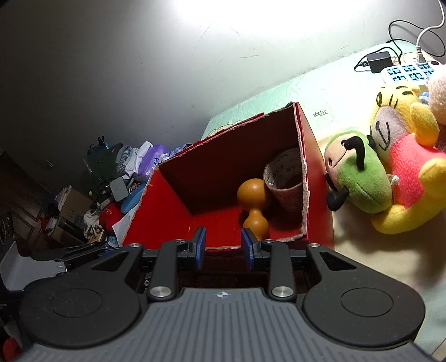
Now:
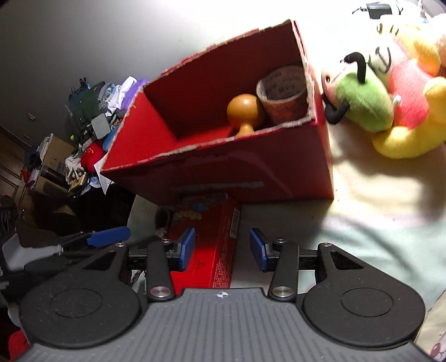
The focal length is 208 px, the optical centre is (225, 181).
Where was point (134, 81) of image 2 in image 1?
[150, 145]
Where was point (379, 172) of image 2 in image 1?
[378, 248]
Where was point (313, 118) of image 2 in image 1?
[304, 234]
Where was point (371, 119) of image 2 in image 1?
[370, 204]
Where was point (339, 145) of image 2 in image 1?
[342, 225]
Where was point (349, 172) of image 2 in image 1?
[350, 251]
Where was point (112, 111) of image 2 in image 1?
[130, 175]
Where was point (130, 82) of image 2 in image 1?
[147, 146]
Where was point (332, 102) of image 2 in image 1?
[335, 185]
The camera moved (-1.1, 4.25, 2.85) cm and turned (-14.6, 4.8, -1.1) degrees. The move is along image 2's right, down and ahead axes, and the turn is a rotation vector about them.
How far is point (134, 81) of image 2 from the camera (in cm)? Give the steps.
Match in image 1: (150, 145)
Lens distortion: too large to triangulate
Depth ≈ 68.2 cm
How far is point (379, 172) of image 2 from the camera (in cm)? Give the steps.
Match in image 1: (378, 248)
Lens distortion: too large to triangulate
Depth ≈ 19.1 cm
